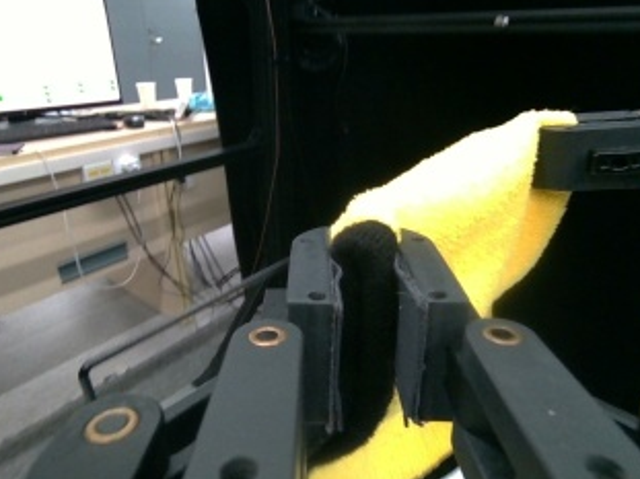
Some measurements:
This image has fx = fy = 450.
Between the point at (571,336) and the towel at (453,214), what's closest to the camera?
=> The towel at (453,214)
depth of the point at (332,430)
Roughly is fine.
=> 9 centimeters
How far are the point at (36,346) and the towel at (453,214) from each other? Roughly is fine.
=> 181 centimeters
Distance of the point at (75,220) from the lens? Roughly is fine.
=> 125 centimeters
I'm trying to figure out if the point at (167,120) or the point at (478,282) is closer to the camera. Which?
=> The point at (478,282)
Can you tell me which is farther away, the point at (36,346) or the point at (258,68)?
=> The point at (36,346)
